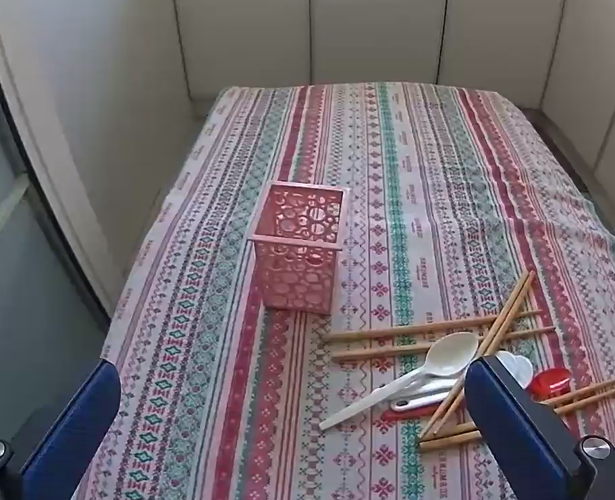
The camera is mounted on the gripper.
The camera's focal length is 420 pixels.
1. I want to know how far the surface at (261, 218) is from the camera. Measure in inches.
Looks like 13.9 inches.
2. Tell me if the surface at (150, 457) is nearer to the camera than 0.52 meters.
yep
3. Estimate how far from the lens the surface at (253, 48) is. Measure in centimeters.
Somewhere near 115.3 centimeters.
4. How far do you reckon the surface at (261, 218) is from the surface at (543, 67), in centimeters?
127.6 centimeters or so.
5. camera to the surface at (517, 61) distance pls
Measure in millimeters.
I'd say 1128 millimeters.
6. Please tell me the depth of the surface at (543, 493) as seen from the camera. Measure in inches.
About 2.6 inches from the camera.
